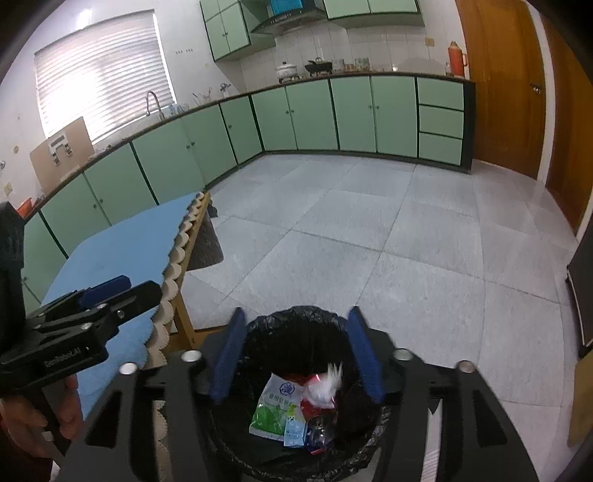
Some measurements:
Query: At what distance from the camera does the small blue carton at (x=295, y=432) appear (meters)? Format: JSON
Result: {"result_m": 0.397}
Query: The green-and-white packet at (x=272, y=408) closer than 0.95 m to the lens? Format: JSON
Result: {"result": true}
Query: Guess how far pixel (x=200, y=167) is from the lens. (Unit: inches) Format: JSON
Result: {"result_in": 70.8}
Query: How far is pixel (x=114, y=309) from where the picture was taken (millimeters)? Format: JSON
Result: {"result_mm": 100}
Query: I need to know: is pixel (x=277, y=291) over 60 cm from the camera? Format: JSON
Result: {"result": true}
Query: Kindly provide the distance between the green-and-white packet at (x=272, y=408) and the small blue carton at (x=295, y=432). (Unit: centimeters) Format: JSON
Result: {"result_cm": 8.1}
